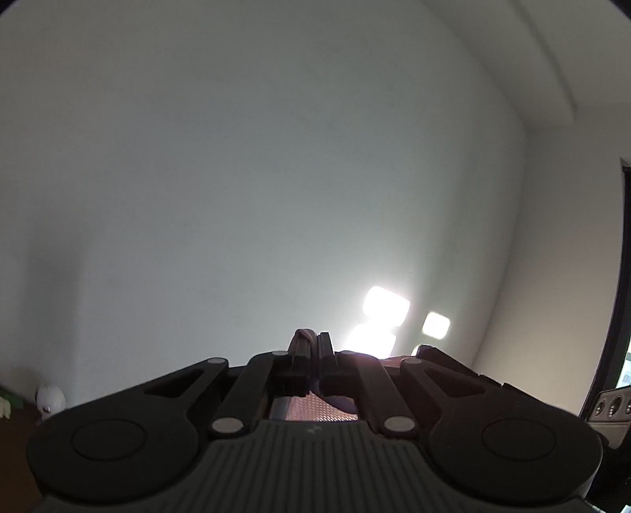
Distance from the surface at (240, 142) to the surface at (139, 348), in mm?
522 mm
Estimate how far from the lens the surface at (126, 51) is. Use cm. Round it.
43 cm
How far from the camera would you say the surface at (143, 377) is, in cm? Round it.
58 cm
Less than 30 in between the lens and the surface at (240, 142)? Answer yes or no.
yes
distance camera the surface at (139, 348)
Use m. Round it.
0.57 m
